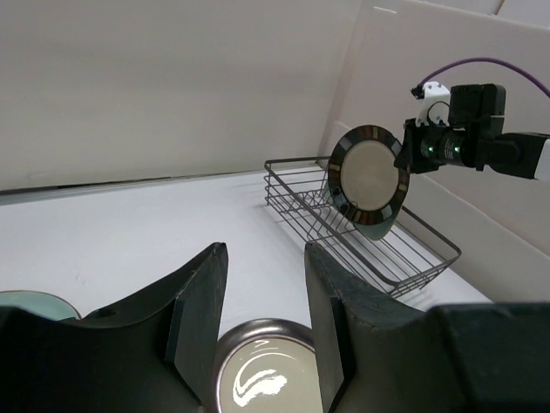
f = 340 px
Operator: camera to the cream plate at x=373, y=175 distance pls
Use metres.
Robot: approximately 0.732 m
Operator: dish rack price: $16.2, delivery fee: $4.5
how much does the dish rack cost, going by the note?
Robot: the dish rack costs $16.2.
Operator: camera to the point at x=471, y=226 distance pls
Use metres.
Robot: approximately 0.818 m
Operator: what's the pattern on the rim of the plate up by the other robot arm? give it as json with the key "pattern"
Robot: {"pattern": "blocks of different colours around a dark rim"}
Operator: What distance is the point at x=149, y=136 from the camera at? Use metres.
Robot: approximately 0.768 m
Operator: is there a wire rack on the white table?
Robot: yes, there is
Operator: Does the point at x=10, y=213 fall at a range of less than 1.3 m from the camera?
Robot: yes
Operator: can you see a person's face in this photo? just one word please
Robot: no
